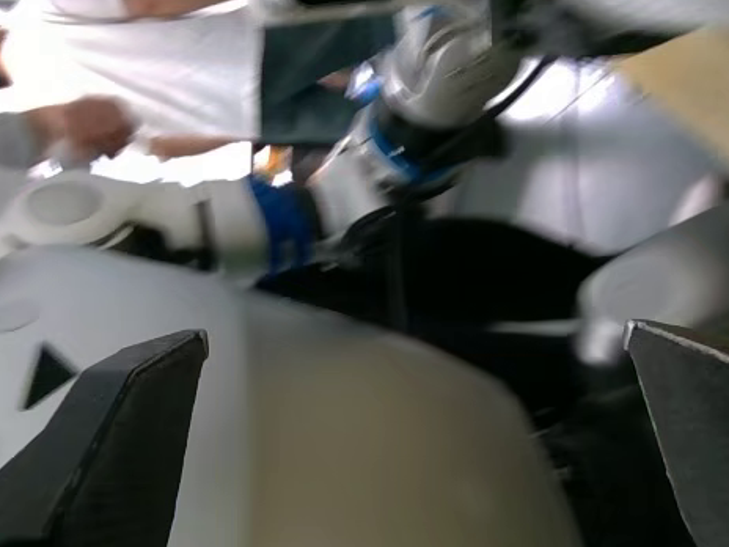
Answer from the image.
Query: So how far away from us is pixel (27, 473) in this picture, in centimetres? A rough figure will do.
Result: roughly 6 centimetres
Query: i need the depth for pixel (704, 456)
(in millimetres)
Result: roughly 81 millimetres
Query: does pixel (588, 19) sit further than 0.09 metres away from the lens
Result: yes
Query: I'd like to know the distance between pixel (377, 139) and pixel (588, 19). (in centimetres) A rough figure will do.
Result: roughly 20 centimetres
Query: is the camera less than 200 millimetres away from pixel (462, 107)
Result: no
